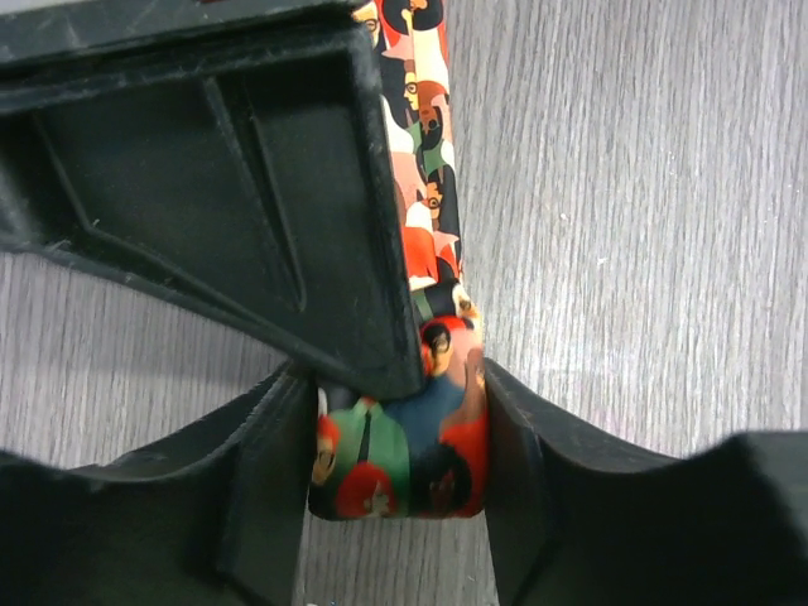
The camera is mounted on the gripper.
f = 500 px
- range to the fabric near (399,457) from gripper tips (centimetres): 4.4
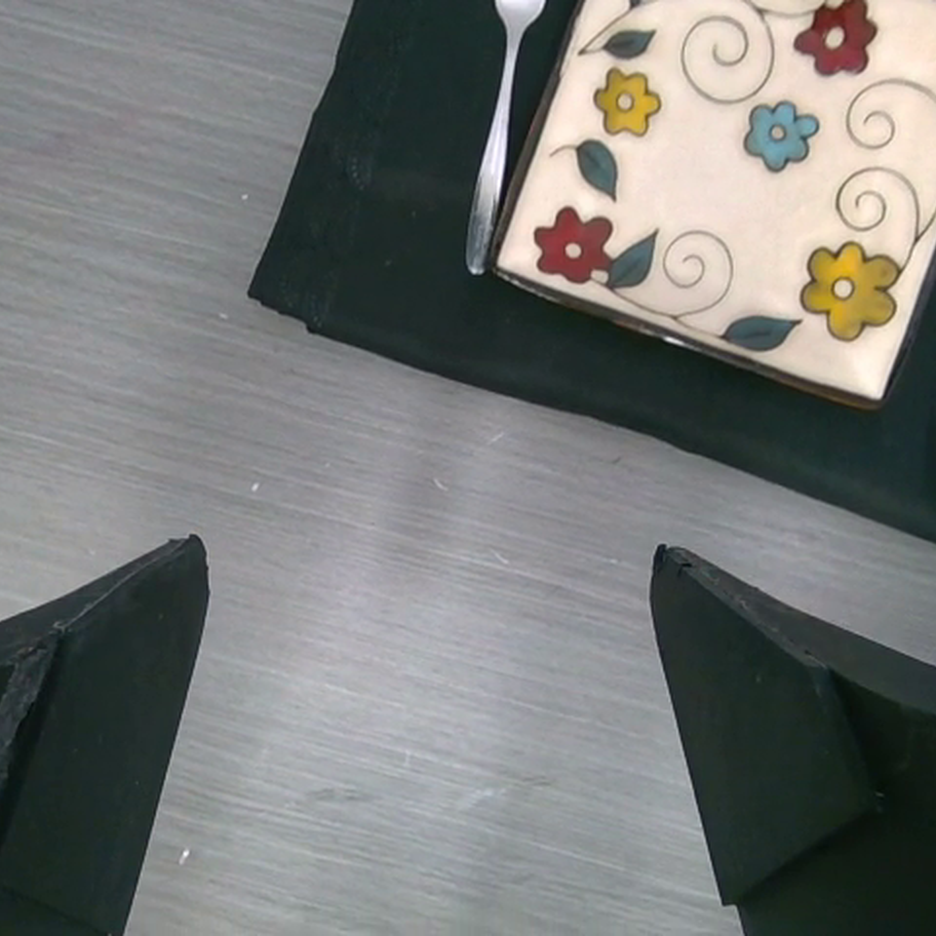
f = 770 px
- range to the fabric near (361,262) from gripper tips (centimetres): 27.2
